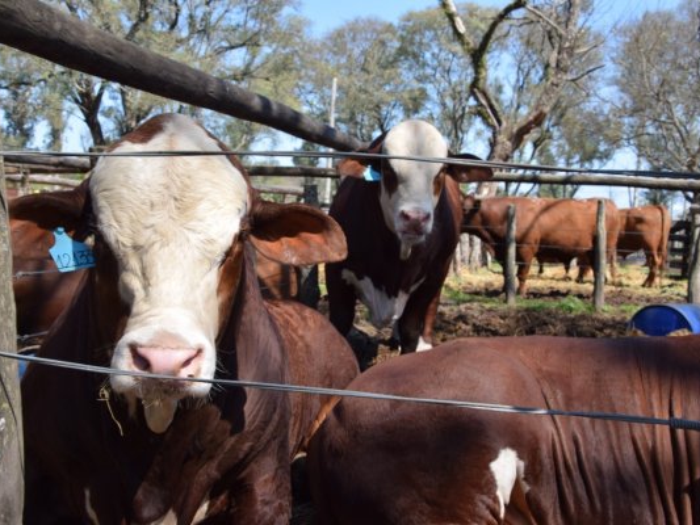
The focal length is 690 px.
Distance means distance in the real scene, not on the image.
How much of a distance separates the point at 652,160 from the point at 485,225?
18406 millimetres

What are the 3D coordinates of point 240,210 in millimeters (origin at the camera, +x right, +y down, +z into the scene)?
(-333, -159, 2134)

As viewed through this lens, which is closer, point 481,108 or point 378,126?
point 481,108

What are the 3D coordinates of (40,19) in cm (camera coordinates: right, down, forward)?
(-87, -69, 198)

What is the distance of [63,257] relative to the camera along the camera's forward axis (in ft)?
6.87

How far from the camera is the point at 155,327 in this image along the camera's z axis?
5.74 ft

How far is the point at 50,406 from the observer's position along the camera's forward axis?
235 cm

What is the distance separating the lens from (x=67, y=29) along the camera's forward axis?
2.12 m

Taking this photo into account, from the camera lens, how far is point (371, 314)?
5.74m

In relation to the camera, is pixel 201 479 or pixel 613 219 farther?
pixel 613 219

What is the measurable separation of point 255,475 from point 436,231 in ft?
11.4

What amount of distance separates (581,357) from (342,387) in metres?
1.50

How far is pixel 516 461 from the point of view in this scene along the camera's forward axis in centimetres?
239

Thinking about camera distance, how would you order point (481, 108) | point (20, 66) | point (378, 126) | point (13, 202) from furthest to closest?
point (378, 126) → point (20, 66) → point (481, 108) → point (13, 202)

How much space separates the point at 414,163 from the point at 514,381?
2.90 meters

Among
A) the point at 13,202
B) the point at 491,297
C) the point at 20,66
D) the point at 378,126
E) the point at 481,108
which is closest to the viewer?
the point at 13,202

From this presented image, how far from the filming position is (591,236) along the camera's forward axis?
49.6ft

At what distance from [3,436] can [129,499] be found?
0.82m

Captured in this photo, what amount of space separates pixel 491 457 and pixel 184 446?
3.37ft

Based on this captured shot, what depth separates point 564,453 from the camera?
2.47 metres

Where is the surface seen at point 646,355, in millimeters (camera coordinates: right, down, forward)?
(1131, 353, 2620)

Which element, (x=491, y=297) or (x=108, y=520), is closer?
(x=108, y=520)

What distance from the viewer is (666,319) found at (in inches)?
188
